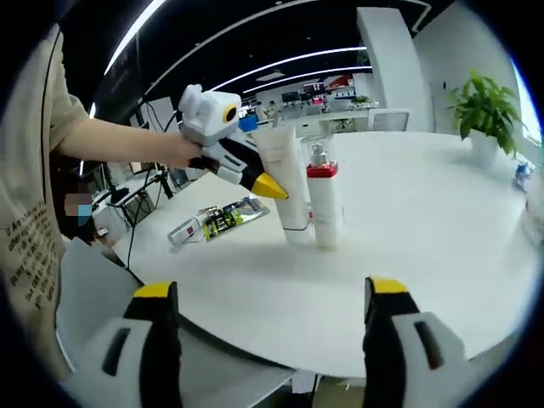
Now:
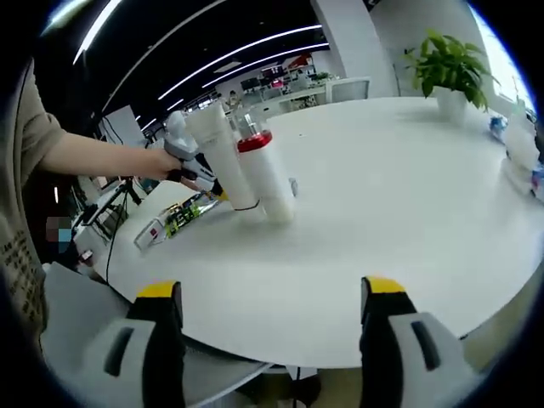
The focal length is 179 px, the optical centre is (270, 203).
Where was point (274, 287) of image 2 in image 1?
[316, 305]
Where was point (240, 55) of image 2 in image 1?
[284, 67]
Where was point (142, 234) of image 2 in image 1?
[178, 230]
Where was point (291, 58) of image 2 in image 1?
[333, 76]
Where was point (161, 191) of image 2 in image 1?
[197, 190]
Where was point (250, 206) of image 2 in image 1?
[299, 228]
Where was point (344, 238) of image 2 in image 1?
[381, 269]
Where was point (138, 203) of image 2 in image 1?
[169, 196]
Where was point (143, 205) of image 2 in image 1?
[176, 199]
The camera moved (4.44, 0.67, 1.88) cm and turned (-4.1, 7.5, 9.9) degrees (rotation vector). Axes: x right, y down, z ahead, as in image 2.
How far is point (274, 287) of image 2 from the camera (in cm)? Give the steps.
Same point in image 1: (316, 305)
Lens distortion: too large to triangulate
Depth ≈ 18.3 cm
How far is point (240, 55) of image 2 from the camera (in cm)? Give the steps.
Same point in image 1: (284, 67)
Lens distortion: too large to triangulate
Depth ≈ 423.6 cm
